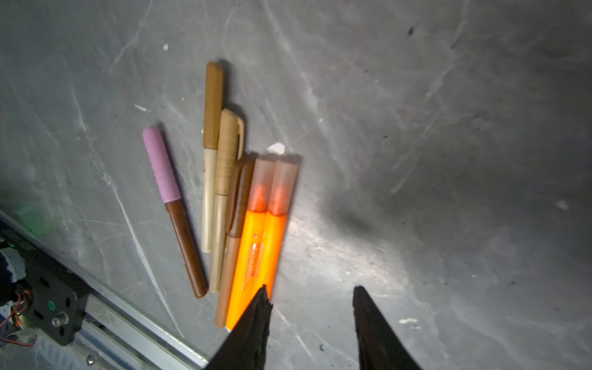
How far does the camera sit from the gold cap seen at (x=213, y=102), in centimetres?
14.5 centimetres
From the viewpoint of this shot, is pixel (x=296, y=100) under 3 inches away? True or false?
false
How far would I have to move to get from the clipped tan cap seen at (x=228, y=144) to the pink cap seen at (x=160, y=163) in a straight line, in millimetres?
65 millimetres
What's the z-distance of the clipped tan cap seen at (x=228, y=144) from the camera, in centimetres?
15.0 centimetres
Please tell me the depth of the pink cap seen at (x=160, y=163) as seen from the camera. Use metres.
0.166 metres
